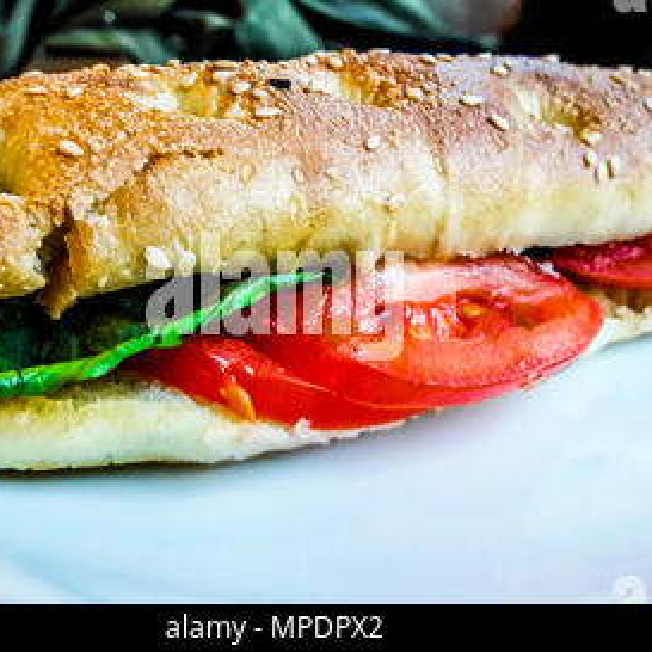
> Please tell me the depth of the red tomato slice seen at (440, 333) as seen from the camera. In m, please. Roughly is fine. Format: JSON
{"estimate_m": 0.30}
